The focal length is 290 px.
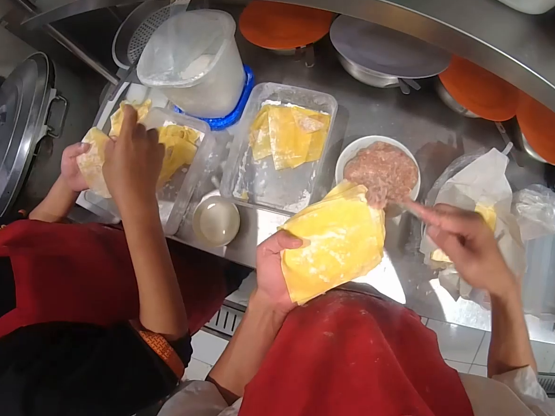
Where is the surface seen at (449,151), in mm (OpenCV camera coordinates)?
(351, -127, 522)

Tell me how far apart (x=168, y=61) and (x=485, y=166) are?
0.592m

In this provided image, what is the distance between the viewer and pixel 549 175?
0.482 m

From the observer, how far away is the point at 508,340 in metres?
0.243

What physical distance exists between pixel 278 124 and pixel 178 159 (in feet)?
0.704

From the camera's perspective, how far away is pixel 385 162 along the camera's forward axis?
48.0 centimetres

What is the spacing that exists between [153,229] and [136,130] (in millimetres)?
128

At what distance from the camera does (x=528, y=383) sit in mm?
209

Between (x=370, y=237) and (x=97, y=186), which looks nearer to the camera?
(x=370, y=237)

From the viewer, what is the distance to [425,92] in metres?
0.596

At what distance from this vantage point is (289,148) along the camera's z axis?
556 millimetres

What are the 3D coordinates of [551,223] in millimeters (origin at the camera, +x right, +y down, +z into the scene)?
(479, 12, 342)

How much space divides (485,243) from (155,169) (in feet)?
1.274

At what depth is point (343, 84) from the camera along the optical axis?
0.641 m

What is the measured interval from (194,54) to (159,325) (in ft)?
1.567

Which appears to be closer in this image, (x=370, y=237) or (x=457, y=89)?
(x=370, y=237)

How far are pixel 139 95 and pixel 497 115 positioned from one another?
78.3 centimetres

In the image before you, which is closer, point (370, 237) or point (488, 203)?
point (370, 237)

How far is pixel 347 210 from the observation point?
1.090 ft

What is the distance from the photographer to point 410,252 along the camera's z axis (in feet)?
1.684

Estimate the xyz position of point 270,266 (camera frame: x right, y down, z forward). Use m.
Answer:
(-0.009, 0.069, 0.341)
